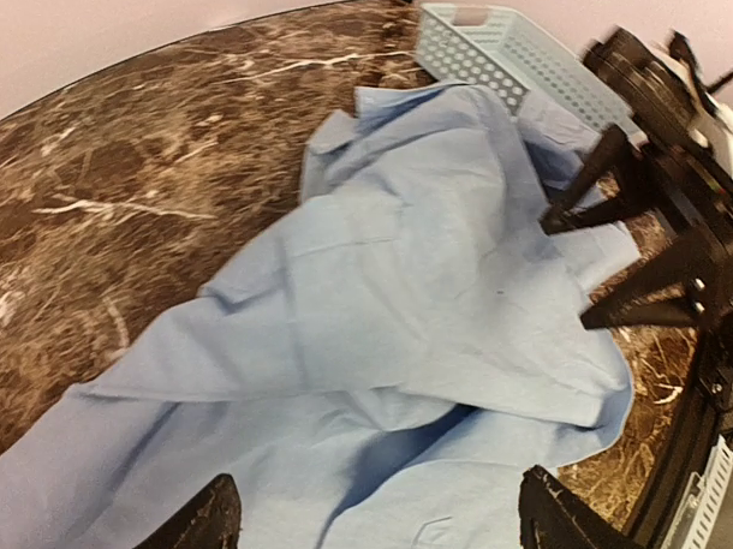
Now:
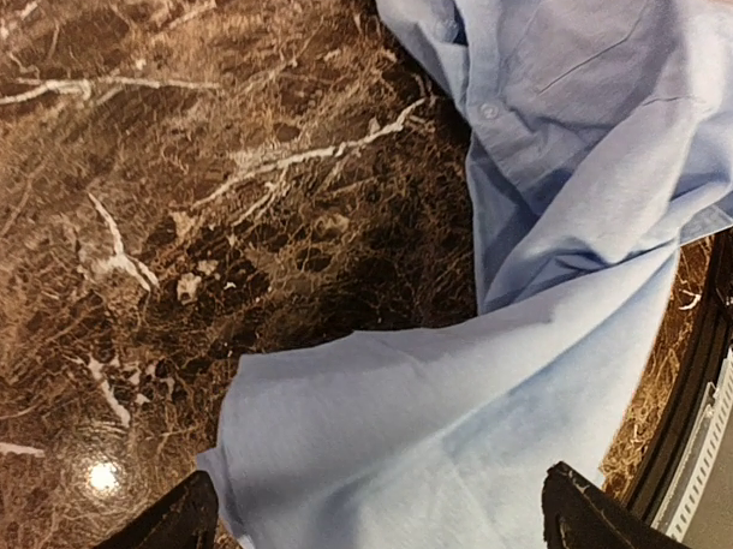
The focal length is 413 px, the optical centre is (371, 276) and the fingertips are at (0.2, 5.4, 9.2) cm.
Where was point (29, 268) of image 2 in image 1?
[53, 349]
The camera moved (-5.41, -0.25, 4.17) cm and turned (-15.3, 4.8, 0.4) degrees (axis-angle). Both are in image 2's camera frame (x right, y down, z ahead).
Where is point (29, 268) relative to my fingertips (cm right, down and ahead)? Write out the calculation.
Match in image 1: (53, 349)
Lens distortion: too large to triangulate
Depth by eye ≈ 17.3 cm
Right of the camera ≈ -18.9 cm
Down from the camera ≈ -0.4 cm
From the fingertips = (right, down, depth) - fingertips = (-18.9, -0.4, 17.3) - (0.2, 5.4, 9.2) = (-19.1, -5.8, 8.1) cm
If I closed now, would that point be between the fingertips? no
